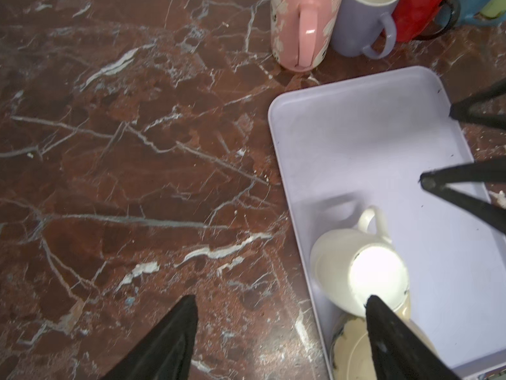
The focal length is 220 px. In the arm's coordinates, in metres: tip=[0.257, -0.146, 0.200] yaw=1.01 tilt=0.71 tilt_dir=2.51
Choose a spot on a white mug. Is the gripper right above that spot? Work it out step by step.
White mug: pixel (359, 267)
Going straight down, the gripper lands at: (272, 266)
Error right in the image: about 0.070 m
Error up in the image: about 0.009 m
Image right, in the arm's axes = (cos(yaw), sin(yaw)) = (cos(1.01), sin(1.01)) = (0.532, 0.847)
Image up, in the arm's axes = (-sin(yaw), cos(yaw)) = (-0.847, 0.532)
Move = error right * image right + error up * image up = 0.070 * (0.532, 0.847) + 0.009 * (-0.847, 0.532) = (0.030, 0.064) m
Goal = tip + move = (0.257, -0.146) + (0.030, 0.064) = (0.287, -0.082) m
Distance to move = sqrt(0.030^2 + 0.064^2) = 0.071 m
Lined up (within 0.02 m)? 0.071 >= 0.02, so no
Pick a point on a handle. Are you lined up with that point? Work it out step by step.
Handle: pixel (387, 20)
Going straight down, the gripper lands at: (272, 266)
Error right in the image: about 0.139 m
Error up in the image: about 0.280 m
Image right, in the arm's axes = (cos(yaw), sin(yaw)) = (cos(1.01), sin(1.01)) = (0.532, 0.847)
Image up, in the arm's axes = (-sin(yaw), cos(yaw)) = (-0.847, 0.532)
Move = error right * image right + error up * image up = 0.139 * (0.532, 0.847) + 0.280 * (-0.847, 0.532) = (-0.163, 0.267) m
Goal = tip + move = (0.257, -0.146) + (-0.163, 0.267) = (0.094, 0.121) m
Distance to move = sqrt((-0.163)^2 + 0.267^2) = 0.313 m
Lined up (within 0.02 m)? 0.313 >= 0.02, so no
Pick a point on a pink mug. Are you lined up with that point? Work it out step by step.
Pink mug: pixel (303, 14)
Going straight down, the gripper lands at: (272, 266)
Error right in the image: about 0.028 m
Error up in the image: about 0.242 m
Image right, in the arm's axes = (cos(yaw), sin(yaw)) = (cos(1.01), sin(1.01)) = (0.532, 0.847)
Image up, in the arm's axes = (-sin(yaw), cos(yaw)) = (-0.847, 0.532)
Move = error right * image right + error up * image up = 0.028 * (0.532, 0.847) + 0.242 * (-0.847, 0.532) = (-0.190, 0.152) m
Goal = tip + move = (0.257, -0.146) + (-0.190, 0.152) = (0.067, 0.006) m
Distance to move = sqrt((-0.190)^2 + 0.152^2) = 0.243 m
Lined up (within 0.02 m)? 0.243 >= 0.02, so no
